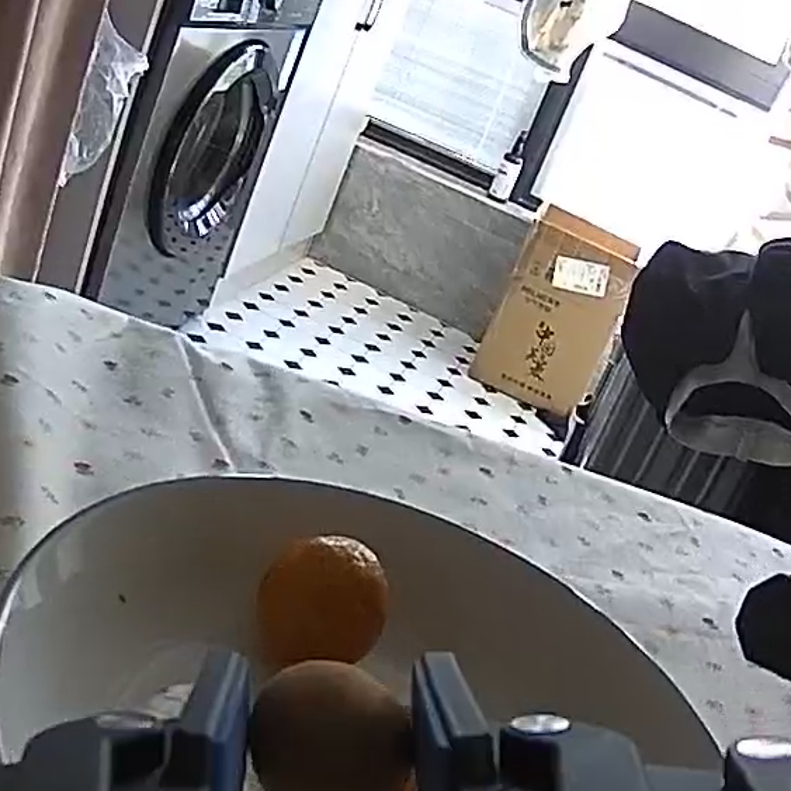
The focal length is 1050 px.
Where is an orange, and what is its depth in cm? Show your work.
Location: (321, 597)
Opposite edges: (255, 602), (387, 597)
Span in pixels = sqrt((387 - 255)^2 + (602 - 597)^2) = 132 px
Physical span ≈ 3.7 cm
Depth = focal length * physical span / span in pixels = 1050 * 3.7 / 132 = 29.4 cm
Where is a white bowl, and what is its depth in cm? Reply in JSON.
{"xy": [110, 617], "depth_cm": 26.7}
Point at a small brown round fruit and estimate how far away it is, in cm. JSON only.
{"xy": [329, 736], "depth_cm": 13.1}
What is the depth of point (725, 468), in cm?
122.9
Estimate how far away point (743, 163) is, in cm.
219.9
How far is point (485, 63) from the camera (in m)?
2.657
